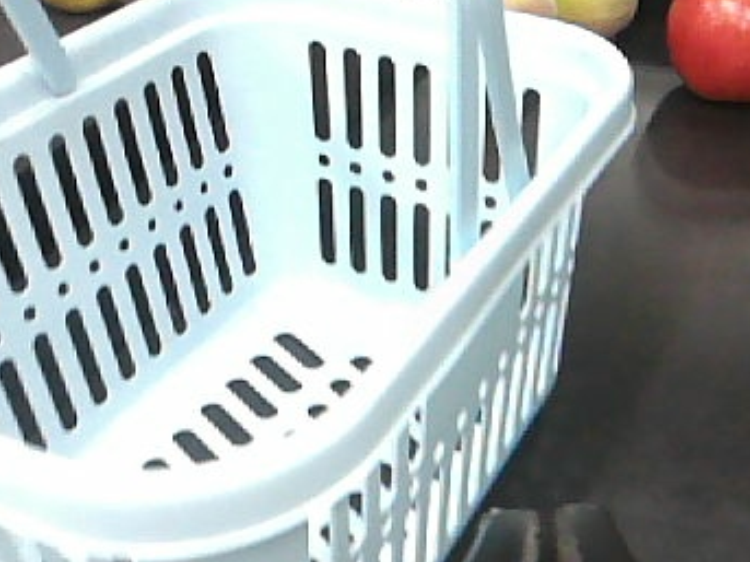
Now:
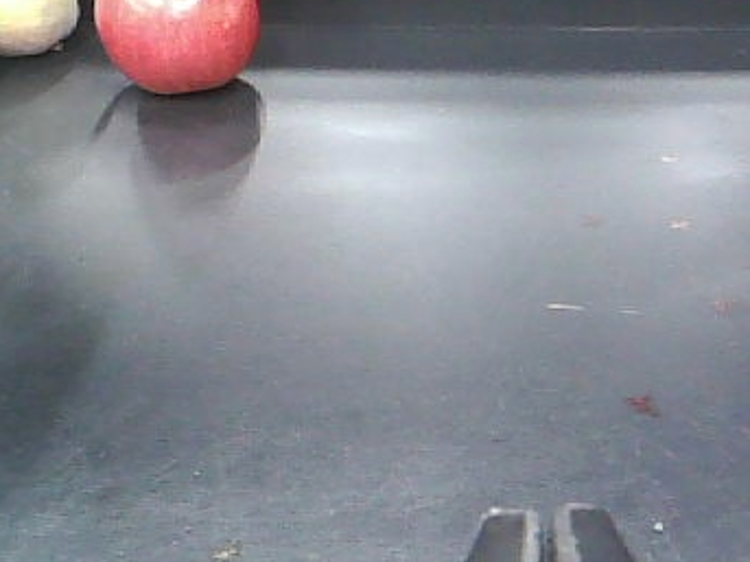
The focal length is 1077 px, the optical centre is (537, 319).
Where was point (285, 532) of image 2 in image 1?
out of view
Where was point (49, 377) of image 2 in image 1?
[626, 360]
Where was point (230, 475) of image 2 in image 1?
out of view
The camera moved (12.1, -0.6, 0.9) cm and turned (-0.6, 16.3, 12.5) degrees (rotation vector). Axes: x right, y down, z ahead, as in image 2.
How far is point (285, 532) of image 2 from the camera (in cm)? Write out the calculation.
In image 1: out of view, so can't triangulate
Estimated depth: about 41.6 cm
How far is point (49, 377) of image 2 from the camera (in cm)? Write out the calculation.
In image 1: (626, 360)
Lens distortion: small
Without the rotation = (626, 360) rotated by (0.6, -16.3, -12.5) degrees = (325, 363)
Parallax in x = 325 - 49 = 276 px
Pixels from centre = 325 - 537 = -212 px
Depth = (focal length * move right - pixels from centre * move ahead) / parallax = (1077 * 12.1 - (-212) * 0.9) / 276 = (13031.7 - (-190.8)) / 276 = 13222.5 / 276 = 47.9 cm
